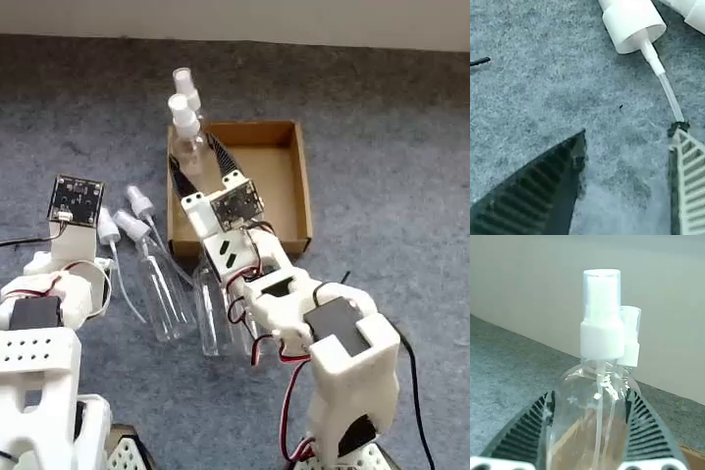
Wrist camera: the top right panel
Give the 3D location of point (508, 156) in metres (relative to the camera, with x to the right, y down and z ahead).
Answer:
(-0.036, 0.018, 0.189)

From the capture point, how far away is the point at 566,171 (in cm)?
12.3

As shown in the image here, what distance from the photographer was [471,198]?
192 mm

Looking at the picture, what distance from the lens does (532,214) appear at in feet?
0.336

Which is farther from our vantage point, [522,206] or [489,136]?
[489,136]

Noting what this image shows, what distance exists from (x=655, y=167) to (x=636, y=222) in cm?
2.4

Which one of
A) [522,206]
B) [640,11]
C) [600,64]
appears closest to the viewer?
[522,206]

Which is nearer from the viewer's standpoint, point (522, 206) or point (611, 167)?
point (522, 206)

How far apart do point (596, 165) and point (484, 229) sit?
0.294 feet

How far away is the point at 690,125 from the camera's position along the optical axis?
0.173 meters

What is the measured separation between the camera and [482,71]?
196mm

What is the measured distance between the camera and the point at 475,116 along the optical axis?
195mm

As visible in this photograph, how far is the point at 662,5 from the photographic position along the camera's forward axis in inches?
7.07

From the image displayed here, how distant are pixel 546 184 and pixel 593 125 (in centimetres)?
7.0

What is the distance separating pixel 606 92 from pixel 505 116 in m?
0.049

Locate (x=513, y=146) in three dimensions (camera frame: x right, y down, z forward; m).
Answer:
(-0.034, 0.013, 0.189)

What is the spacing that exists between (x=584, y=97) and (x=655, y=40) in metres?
0.041

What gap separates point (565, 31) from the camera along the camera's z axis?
18.9cm

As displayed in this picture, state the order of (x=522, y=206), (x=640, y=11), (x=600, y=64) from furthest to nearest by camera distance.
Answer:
(x=600, y=64) → (x=640, y=11) → (x=522, y=206)

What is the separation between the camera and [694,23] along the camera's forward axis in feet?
0.531

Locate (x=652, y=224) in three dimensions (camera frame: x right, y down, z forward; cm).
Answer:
(2.7, 4.4, 17.3)

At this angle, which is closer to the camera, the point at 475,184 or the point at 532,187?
the point at 532,187
